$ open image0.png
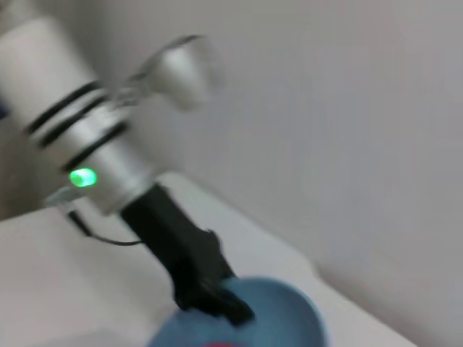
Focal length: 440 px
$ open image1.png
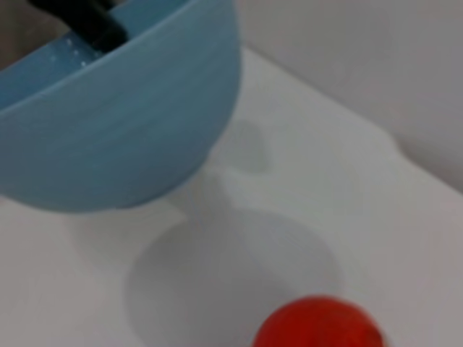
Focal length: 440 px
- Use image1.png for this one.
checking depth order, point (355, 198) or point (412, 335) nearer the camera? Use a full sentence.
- Depth-wise, of point (355, 198) and point (412, 335), the nearer is point (412, 335).
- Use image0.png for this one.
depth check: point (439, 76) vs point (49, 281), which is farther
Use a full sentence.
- Checking point (439, 76) against point (49, 281), the farther from the camera turns out to be point (49, 281).
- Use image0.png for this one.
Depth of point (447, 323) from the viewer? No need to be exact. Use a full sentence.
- Point (447, 323) has a depth from the camera of 52 centimeters.
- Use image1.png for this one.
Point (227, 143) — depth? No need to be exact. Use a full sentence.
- Relative to the camera, point (227, 143) sits at a depth of 47 centimeters.
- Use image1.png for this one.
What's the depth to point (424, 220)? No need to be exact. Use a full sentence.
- The estimated depth of point (424, 220) from the camera is 38 centimeters.
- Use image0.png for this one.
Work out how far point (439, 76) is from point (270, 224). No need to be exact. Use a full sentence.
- The straight-line distance between point (439, 76) and point (270, 224) is 34 centimeters.
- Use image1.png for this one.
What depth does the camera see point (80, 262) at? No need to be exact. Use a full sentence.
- The camera sees point (80, 262) at a depth of 34 centimeters.
